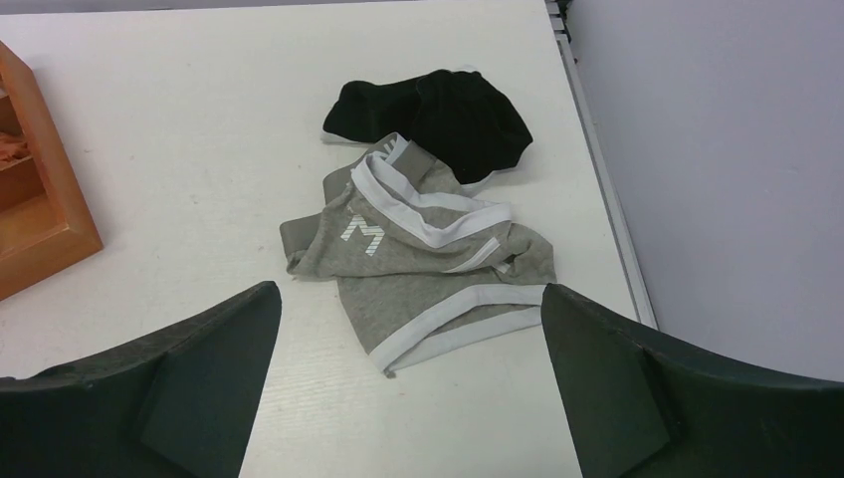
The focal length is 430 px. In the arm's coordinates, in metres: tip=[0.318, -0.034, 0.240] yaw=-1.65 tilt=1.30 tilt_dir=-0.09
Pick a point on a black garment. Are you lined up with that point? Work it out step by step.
Black garment: pixel (444, 109)
Spot straight below the gripper: (407, 376)
Error right in the picture ≈ 0.031 m
Error up in the picture ≈ 0.224 m
Picture right, in the arm's axes = (cos(yaw), sin(yaw)) = (cos(-1.65), sin(-1.65)) = (-0.079, -0.997)
Picture up, in the arm's axes = (-sin(yaw), cos(yaw)) = (0.997, -0.079)
Move = error right * picture right + error up * picture up = 0.031 * (-0.079, -0.997) + 0.224 * (0.997, -0.079) = (0.221, -0.049) m
Goal = tip + move = (0.318, -0.034) + (0.221, -0.049) = (0.539, -0.083) m
Distance to move = sqrt(0.221^2 + (-0.049)^2) = 0.226 m
Lined up (within 0.02 m)? 0.226 >= 0.02, so no
